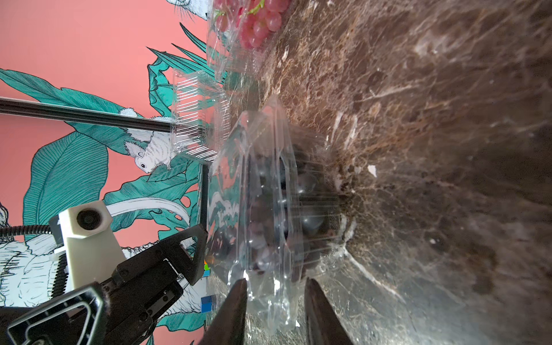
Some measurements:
### Where does the container at <200, 125> sit, left or right, with respect to the gripper? Tell me briefly.
Easy: left.

### Advance the TCP 0.2 m along its approach direction: would it remain short of the container at <200, 125>?
Yes

### Vertical offset of the container at <200, 125> w.r.t. gripper axis, tool frame. Give it in m. Tell me briefly.
0.008 m up in the tool frame.

